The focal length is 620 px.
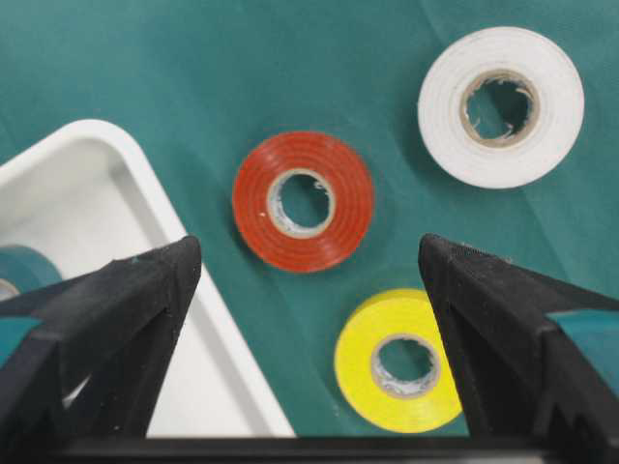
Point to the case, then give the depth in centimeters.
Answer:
(218,372), 36.3 centimeters

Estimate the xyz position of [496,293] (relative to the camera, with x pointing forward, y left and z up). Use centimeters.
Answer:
(11.4, -3.6, -1.2)

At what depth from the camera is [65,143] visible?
31.8 centimetres

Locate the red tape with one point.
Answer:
[302, 201]

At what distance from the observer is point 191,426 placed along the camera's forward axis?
1.221 feet

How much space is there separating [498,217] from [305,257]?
0.102 m

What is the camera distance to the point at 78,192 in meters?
0.362

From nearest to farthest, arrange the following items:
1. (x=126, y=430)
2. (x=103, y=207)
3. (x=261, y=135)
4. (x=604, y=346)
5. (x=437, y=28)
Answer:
(x=604, y=346) → (x=126, y=430) → (x=437, y=28) → (x=261, y=135) → (x=103, y=207)

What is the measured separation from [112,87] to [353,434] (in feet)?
0.807

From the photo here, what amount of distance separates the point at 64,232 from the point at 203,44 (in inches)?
5.52

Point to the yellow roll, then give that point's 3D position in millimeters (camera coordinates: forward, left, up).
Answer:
(399, 360), at (339, -55, -73)

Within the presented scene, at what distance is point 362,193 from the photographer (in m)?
0.313

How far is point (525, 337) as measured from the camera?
0.099 meters

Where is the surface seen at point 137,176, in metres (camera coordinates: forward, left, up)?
(0.311, 0.082, 0.026)

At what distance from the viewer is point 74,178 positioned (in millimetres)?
353

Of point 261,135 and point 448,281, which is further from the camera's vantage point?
point 261,135

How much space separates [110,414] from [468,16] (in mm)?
260

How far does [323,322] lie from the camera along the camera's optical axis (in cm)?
34.7

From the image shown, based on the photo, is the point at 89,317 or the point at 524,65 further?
the point at 524,65

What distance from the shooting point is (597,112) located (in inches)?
11.83
